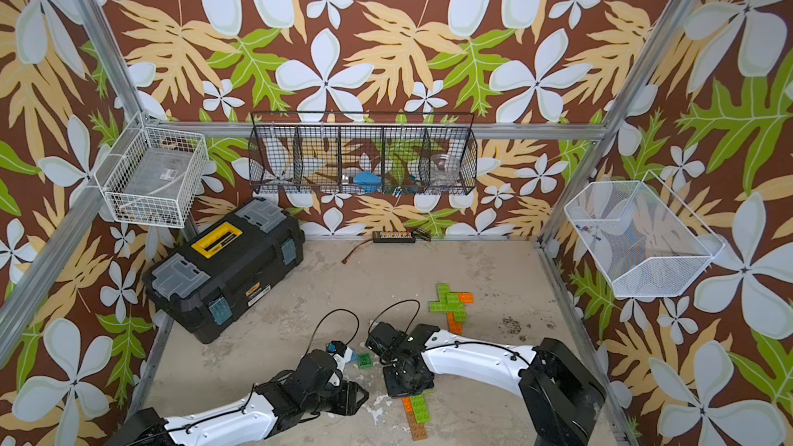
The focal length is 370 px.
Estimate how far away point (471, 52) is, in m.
0.82
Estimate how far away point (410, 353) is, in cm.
64.1
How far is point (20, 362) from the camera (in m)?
0.60
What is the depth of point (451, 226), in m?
1.24
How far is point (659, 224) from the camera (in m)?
0.80
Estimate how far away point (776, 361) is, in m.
0.57
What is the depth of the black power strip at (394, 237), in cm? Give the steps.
Edges: (372, 237), (417, 237)
Actual size ≈ 14.8 cm
Apparent size = 417 - 372 = 45 px
Distance from the camera = focal length × actual size / apparent size = 370 × 14.8 / 45 = 121.7 cm
